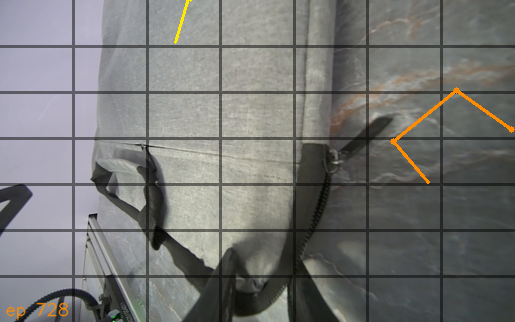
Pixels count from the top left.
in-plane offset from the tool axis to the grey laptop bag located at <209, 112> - left 2.8 centimetres, then up 6.4 centimetres
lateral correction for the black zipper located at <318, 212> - right
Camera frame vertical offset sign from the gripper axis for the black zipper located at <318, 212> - up
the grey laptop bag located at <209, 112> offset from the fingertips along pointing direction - 4.1 centimetres
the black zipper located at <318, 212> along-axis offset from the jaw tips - 1.0 centimetres
